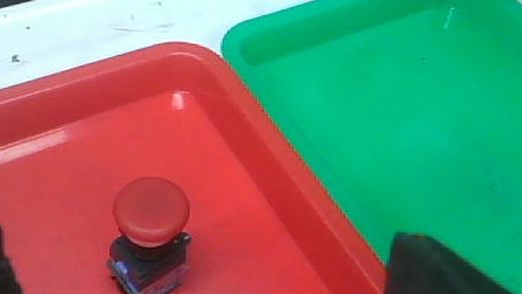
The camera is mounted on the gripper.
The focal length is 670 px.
<question>If this photo were cropped to just its left half, would most of the red button at (x=149, y=208) survive the crop?
Options: yes | no</question>
<answer>yes</answer>
<question>To tow the green tray at (x=444, y=115) toward the nearer side edge of the picture, do you pull it left?
Options: no | yes</question>
<answer>no</answer>
<question>To look directly at the green tray at (x=444, y=115), should a person facing the camera head-on turn left or right?
Options: right | left</question>
<answer>left</answer>
